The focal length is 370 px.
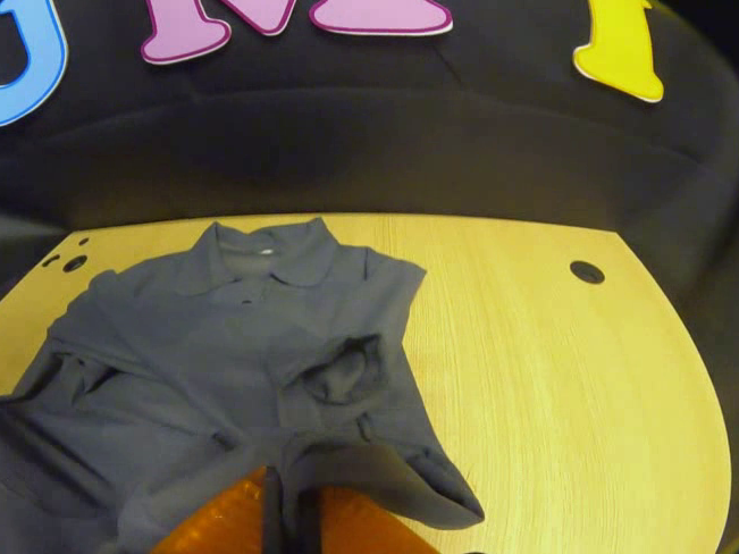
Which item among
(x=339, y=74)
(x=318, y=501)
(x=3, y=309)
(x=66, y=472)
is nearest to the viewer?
(x=318, y=501)

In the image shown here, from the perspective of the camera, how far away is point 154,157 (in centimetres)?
45.1

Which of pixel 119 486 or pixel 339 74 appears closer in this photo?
pixel 119 486

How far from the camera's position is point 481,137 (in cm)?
44.5

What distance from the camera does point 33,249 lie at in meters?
0.57

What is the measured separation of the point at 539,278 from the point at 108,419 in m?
0.53

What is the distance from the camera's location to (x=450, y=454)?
25.3 centimetres

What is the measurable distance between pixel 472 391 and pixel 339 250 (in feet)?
0.92

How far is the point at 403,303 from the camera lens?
37.8 cm

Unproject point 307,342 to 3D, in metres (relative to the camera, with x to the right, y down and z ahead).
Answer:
(-0.060, 0.072, 0.347)

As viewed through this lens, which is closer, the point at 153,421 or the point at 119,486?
the point at 119,486

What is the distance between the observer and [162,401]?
0.27 meters

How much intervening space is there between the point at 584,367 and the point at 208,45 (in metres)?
0.56

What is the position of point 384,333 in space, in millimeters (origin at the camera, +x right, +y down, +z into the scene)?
(15, 59, 338)

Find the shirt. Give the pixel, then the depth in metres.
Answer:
(211, 366), 0.307 metres

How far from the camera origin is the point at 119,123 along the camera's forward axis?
38.2 centimetres

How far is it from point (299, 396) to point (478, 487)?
16.5 cm

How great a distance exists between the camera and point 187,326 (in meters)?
0.36

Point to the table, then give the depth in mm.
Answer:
(574, 389), 302 mm
